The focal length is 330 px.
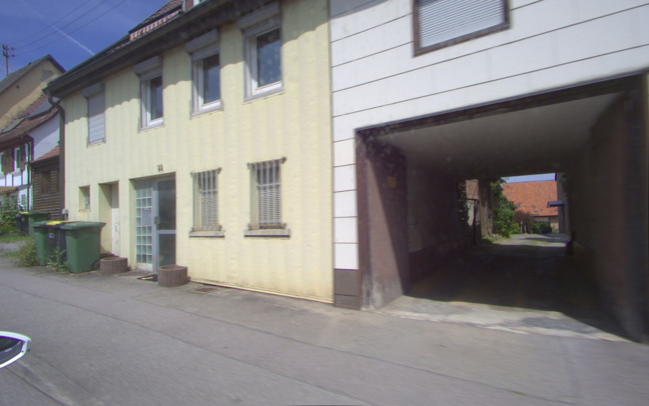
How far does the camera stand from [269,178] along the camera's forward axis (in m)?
5.48

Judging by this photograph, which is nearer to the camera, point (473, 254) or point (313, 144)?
point (313, 144)

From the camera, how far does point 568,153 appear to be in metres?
6.58

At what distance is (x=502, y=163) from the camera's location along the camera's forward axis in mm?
7552

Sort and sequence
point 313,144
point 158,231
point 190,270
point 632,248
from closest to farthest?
point 632,248 → point 313,144 → point 190,270 → point 158,231

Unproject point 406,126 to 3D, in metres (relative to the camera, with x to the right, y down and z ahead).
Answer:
(1.04, -1.02, 4.22)

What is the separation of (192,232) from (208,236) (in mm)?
429

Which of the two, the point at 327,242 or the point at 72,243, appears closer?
the point at 327,242

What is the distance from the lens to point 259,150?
18.1 ft

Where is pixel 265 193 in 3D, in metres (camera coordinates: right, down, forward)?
(-1.01, -0.27, 5.65)

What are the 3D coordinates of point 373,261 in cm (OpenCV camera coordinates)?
(66, 68, 454)

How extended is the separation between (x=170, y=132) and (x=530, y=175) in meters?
9.74

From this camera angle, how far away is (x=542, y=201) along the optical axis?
44.6 m

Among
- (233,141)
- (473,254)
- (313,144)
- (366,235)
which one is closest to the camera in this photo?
(366,235)

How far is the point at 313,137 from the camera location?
197 inches

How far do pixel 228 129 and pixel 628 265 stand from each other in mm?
5781

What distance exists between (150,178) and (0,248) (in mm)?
8343

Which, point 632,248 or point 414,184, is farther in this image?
point 414,184

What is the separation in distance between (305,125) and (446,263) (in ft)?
17.6

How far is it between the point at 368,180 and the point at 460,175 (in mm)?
5886

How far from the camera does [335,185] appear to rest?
15.4 feet

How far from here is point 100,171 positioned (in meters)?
8.23

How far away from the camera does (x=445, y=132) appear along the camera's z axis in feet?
15.4
